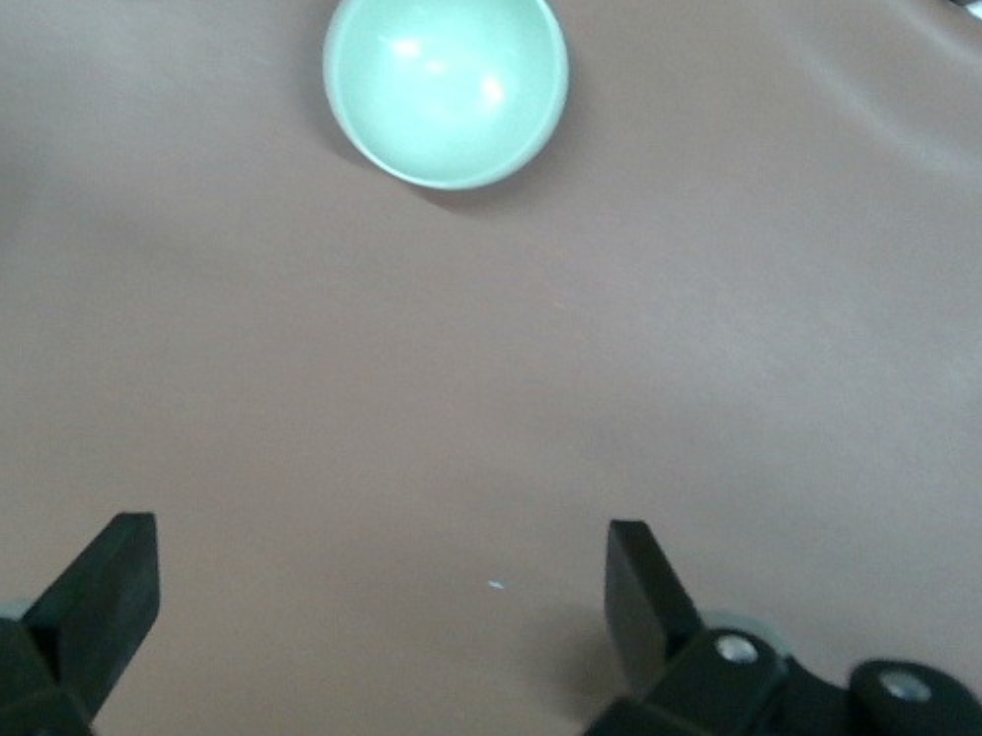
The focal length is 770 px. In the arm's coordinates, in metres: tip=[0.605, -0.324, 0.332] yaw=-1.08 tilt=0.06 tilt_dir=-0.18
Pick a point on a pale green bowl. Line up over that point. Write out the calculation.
Pale green bowl: at (445, 67)
Where the gripper would land: (399, 345)
Gap right in the picture ≈ 0.033 m
Gap up in the picture ≈ 0.177 m
Picture right, in the arm's axes = (cos(yaw), sin(yaw)) = (cos(-1.08), sin(-1.08)) = (0.471, -0.882)
Picture up, in the arm's axes = (-sin(yaw), cos(yaw)) = (0.882, 0.471)
Move = gap right × picture right + gap up × picture up = 0.033 × (0.471, -0.882) + 0.177 × (0.882, 0.471) = (0.172, 0.054) m
New position = tip + move = (0.605, -0.324) + (0.172, 0.054) = (0.777, -0.270) m
Length of the move = √(0.172² + 0.054²) = 0.180 m
Lined up before the move (within 0.02 m)? 0.180 ≥ 0.02, so no
